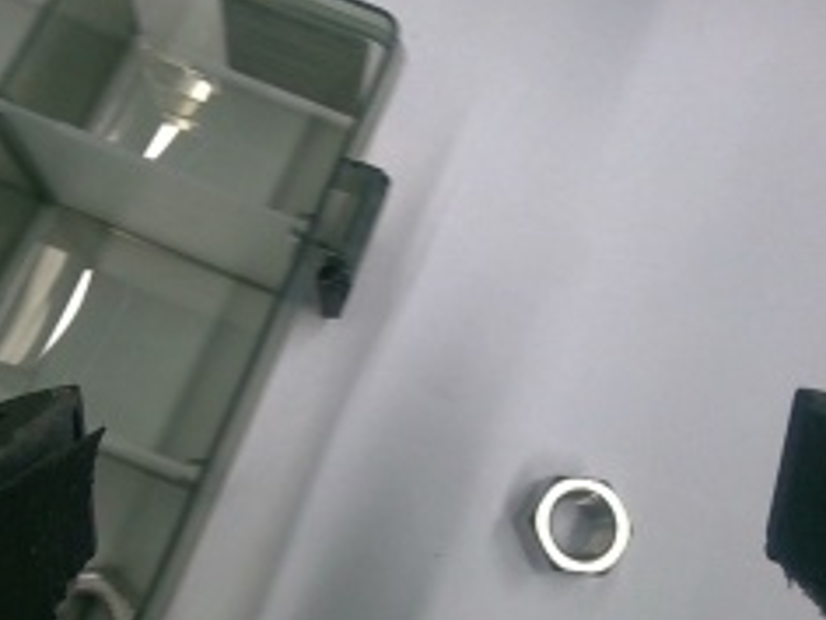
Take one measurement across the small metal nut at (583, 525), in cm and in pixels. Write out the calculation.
Physical size ≈ 2.0 cm
Edges: (533, 525), (628, 525)
Size in the image = 628 - 533 = 95 px
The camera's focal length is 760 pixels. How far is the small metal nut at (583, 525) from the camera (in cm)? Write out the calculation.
Depth = focal length * physical size / size in the image = 760 * 2.0 / 95 = 16.0 cm
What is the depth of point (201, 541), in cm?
16.1
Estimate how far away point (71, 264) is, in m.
0.171
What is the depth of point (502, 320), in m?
0.180
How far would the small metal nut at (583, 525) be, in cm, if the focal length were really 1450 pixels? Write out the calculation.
Depth = focal length * physical size / size in the image = 1450 * 2.0 / 95 = 30.5 cm
